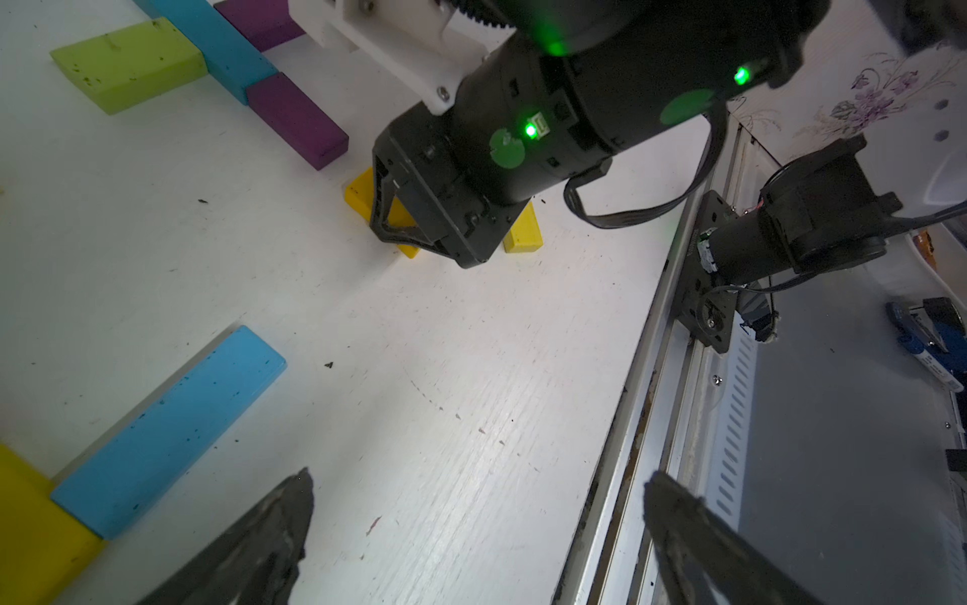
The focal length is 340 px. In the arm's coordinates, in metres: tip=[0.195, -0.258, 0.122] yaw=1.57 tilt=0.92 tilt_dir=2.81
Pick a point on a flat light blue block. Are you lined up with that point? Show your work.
Flat light blue block: at (167, 430)
Where the gripper would land if lowered straight down: (399, 467)
Gap right in the image ≈ -0.106 m
Gap up in the image ≈ 0.017 m
Image right, in the arm's axes = (cos(yaw), sin(yaw)) = (cos(1.57), sin(1.57)) = (0.001, 1.000)
Image up, in the arm's axes = (-sin(yaw), cos(yaw)) = (-1.000, 0.001)
Move = gap right · image right + gap up · image up = -0.106 · (0.001, 1.000) + 0.017 · (-1.000, 0.001) = (-0.017, -0.106) m
Target = tip + move = (0.195, -0.258) + (-0.017, -0.106) = (0.178, -0.364) m
Length of the move = √((-0.017)² + (-0.106)²) = 0.107 m
Lined up (within 0.02 m)? 0.107 ≥ 0.02, so no
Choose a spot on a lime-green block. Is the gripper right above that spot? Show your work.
Lime-green block: at (131, 63)
Where the gripper would land if lowered straight down: (399, 467)
Gap right in the image ≈ -0.169 m
Gap up in the image ≈ 0.199 m
Image right, in the arm's axes = (cos(yaw), sin(yaw)) = (cos(1.57), sin(1.57)) = (0.001, 1.000)
Image up, in the arm's axes = (-sin(yaw), cos(yaw)) = (-1.000, 0.001)
Move = gap right · image right + gap up · image up = -0.169 · (0.001, 1.000) + 0.199 · (-1.000, 0.001) = (-0.199, -0.169) m
Target = tip + move = (0.195, -0.258) + (-0.199, -0.169) = (-0.004, -0.427) m
Length of the move = √((-0.199)² + (-0.169)²) = 0.261 m
Lined up (within 0.02 m)? 0.261 ≥ 0.02, so no
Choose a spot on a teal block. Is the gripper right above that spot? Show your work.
Teal block: at (220, 48)
Where the gripper would land if lowered straight down: (399, 467)
Gap right in the image ≈ -0.134 m
Gap up in the image ≈ 0.231 m
Image right, in the arm's axes = (cos(yaw), sin(yaw)) = (cos(1.57), sin(1.57)) = (0.001, 1.000)
Image up, in the arm's axes = (-sin(yaw), cos(yaw)) = (-1.000, 0.001)
Move = gap right · image right + gap up · image up = -0.134 · (0.001, 1.000) + 0.231 · (-1.000, 0.001) = (-0.231, -0.134) m
Target = tip + move = (0.195, -0.258) + (-0.231, -0.134) = (-0.036, -0.392) m
Length of the move = √((-0.231)² + (-0.134)²) = 0.267 m
Lined up (within 0.02 m)? 0.267 ≥ 0.02, so no
